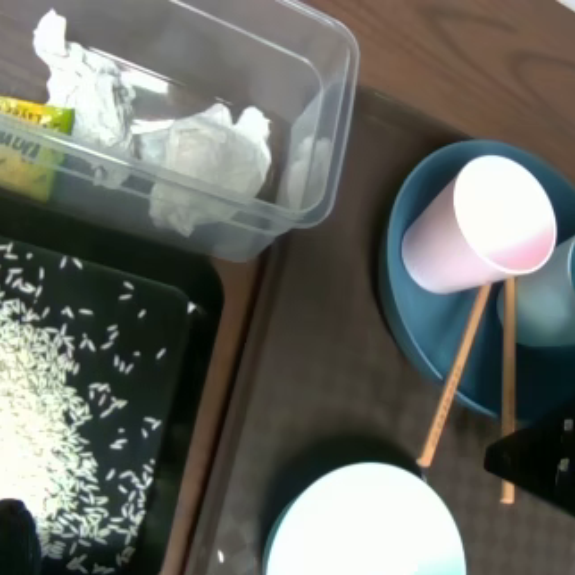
Q: If the pink cup at (479, 238) slid sideways at a constant speed, which way, right or left, would get it out of the photo later?
A: left
Q: Quick one, camera's view: which side of the pink cup at (479, 238) is closer to the gripper, right or left?
A: left
Q: In a y-up frame laid over the photo, is the y component of the offset vector from the pink cup at (479, 238) toward the chopstick at (468, 340) negative or positive?
A: negative
Q: Coming at the chopstick at (468, 340) from the side opposite the gripper: is that from the right or left in the image?
A: right
